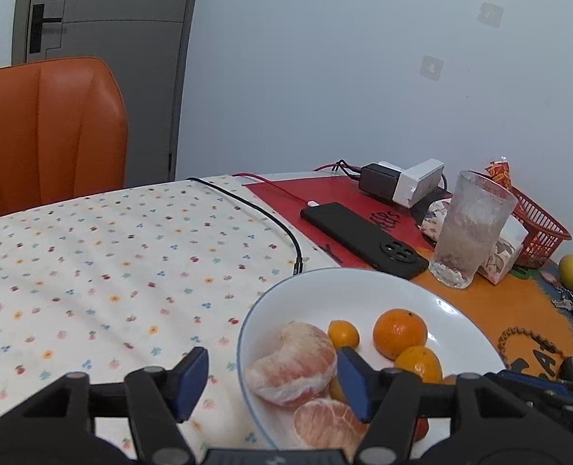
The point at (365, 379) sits 10 cm from the camera.
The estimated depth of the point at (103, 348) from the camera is 22 cm.
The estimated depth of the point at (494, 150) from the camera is 64 cm.
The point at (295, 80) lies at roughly 108 cm from the camera.
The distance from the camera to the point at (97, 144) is 73 cm.
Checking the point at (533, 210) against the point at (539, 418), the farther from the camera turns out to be the point at (533, 210).
